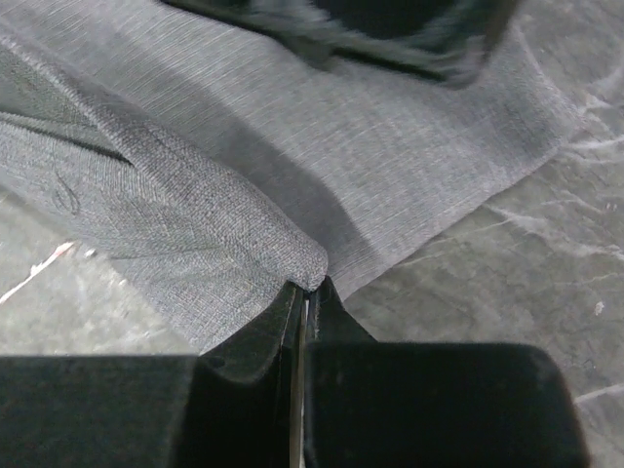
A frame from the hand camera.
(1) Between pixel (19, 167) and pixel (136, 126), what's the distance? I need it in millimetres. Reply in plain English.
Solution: My estimate is 59 millimeters.
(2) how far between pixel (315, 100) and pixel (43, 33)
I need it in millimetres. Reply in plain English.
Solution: The distance is about 119 millimeters.
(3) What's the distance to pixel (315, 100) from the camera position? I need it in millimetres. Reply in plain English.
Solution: Maybe 174 millimeters.
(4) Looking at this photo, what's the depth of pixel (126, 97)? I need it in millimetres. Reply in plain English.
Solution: Roughly 176 millimeters from the viewpoint.
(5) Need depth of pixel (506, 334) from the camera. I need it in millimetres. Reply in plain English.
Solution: Close to 173 millimeters.
